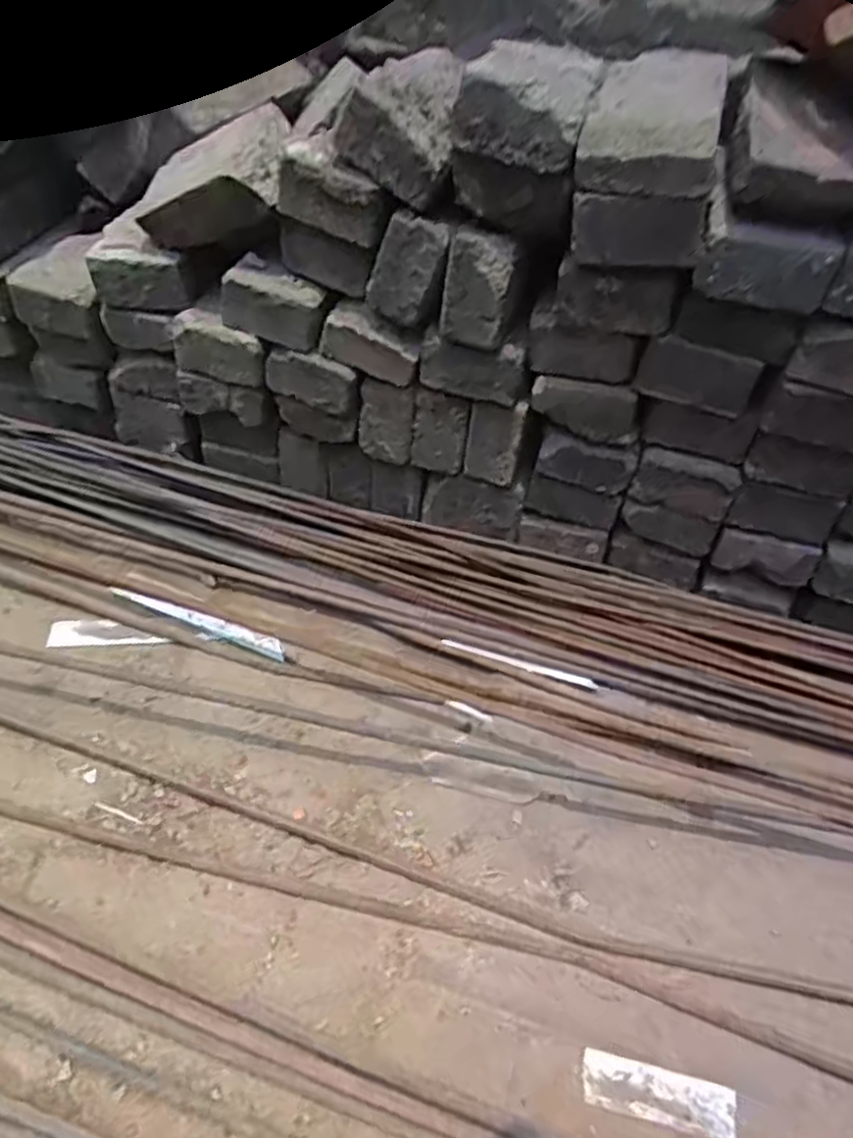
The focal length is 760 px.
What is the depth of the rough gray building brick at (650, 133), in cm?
65.4
